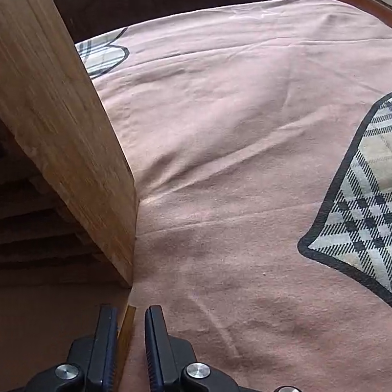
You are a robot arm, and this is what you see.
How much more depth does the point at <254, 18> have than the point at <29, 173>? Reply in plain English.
Subtracting the depth of the point at <29, 173> from that of the point at <254, 18> gives 24.5cm.
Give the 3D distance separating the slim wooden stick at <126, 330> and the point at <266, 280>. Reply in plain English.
The direct distance between the slim wooden stick at <126, 330> and the point at <266, 280> works out to 6.6cm.
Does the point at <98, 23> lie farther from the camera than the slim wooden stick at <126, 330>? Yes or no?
Yes
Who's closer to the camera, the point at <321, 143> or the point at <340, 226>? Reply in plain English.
Between the point at <321, 143> and the point at <340, 226>, the one closer to the camera is the point at <340, 226>.
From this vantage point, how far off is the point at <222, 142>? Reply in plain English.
In camera coordinates, the point at <222, 142> has a depth of 18.7cm.
